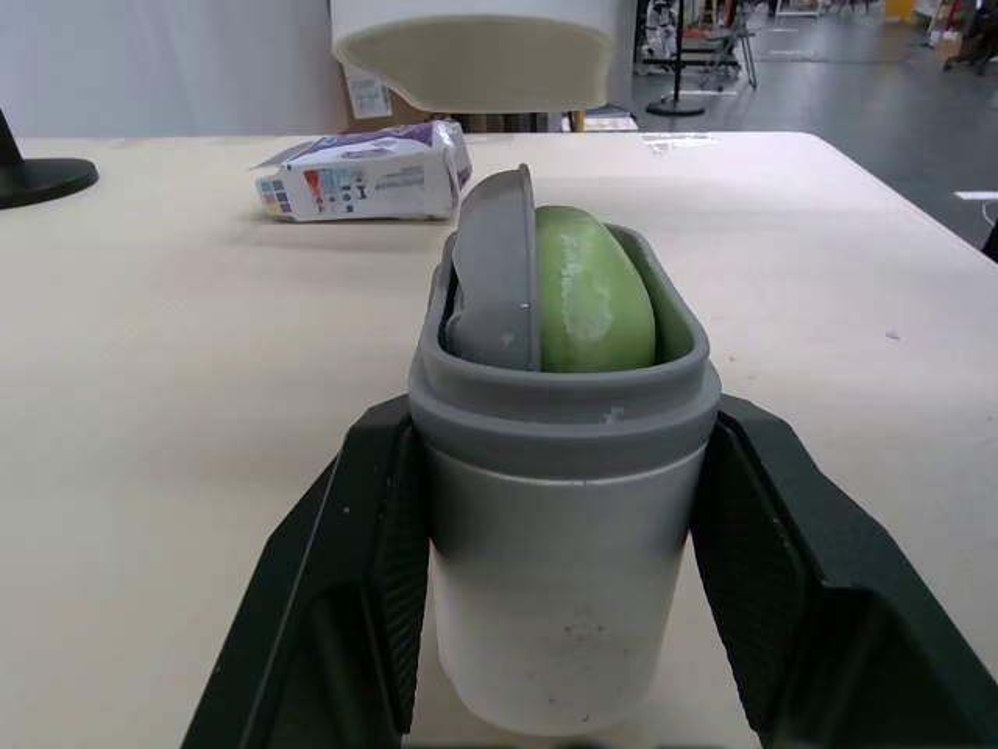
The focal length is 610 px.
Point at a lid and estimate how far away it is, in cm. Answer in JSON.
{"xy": [471, 47], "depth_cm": 8.9}
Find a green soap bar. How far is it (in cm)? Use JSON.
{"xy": [591, 294], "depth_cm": 8.1}
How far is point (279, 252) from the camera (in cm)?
34.0
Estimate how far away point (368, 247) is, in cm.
33.7
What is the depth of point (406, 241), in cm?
34.3
